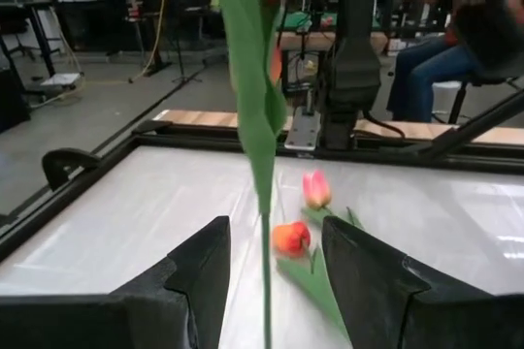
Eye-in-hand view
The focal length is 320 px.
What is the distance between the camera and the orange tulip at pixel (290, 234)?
Around 33.4 centimetres
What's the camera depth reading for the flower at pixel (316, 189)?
Around 40.3 centimetres
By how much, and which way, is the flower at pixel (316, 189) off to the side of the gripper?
7.7 centimetres right
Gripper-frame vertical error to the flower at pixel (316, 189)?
9.7 centimetres down
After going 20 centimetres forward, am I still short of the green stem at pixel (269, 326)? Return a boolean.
False
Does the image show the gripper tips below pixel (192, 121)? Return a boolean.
True
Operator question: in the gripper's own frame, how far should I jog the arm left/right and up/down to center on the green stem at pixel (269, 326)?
0.8 centimetres right / 15.5 centimetres down
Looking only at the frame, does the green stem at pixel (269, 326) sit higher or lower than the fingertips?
Lower
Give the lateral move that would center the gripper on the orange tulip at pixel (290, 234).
3.5 centimetres right
